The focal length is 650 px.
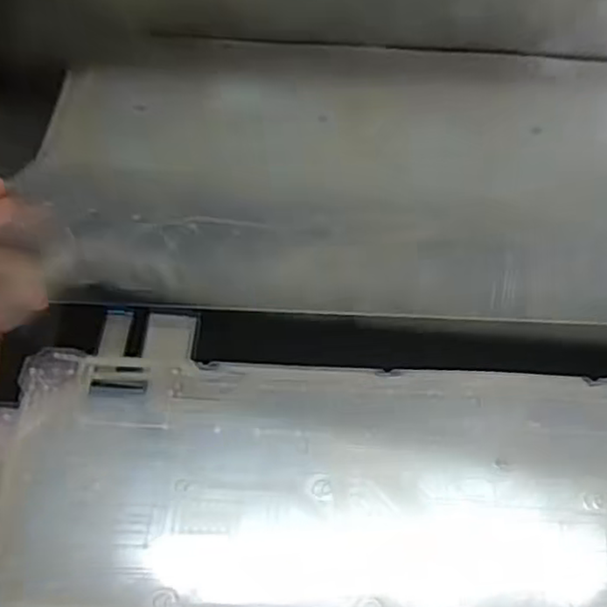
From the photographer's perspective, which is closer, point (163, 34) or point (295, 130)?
point (295, 130)

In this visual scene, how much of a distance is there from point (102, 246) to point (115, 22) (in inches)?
9.96

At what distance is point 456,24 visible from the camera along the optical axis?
1.429 ft

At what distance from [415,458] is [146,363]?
141 mm

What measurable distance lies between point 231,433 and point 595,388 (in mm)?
177

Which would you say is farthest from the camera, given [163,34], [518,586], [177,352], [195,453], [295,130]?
[163,34]

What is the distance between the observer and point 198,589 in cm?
27.0

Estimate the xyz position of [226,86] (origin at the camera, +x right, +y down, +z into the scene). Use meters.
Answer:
(-0.042, -0.124, 0.466)

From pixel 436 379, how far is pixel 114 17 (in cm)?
30.7

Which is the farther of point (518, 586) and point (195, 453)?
point (195, 453)

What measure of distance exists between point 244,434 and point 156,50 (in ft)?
0.915

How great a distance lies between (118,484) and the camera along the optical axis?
0.988ft

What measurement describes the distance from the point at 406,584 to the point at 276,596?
0.185 ft

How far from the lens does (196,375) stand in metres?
0.331

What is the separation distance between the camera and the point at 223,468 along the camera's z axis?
0.984ft

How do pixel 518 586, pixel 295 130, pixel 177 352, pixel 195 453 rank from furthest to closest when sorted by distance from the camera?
pixel 295 130 → pixel 177 352 → pixel 195 453 → pixel 518 586

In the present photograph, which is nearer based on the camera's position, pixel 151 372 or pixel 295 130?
pixel 151 372

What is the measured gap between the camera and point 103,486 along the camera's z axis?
0.989 ft

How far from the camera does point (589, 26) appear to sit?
0.420m

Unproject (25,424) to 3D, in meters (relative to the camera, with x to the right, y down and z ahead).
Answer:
(-0.128, 0.062, 0.326)

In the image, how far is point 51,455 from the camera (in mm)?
314

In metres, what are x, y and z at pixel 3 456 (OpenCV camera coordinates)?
(-0.136, 0.076, 0.319)

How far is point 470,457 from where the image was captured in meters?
0.286
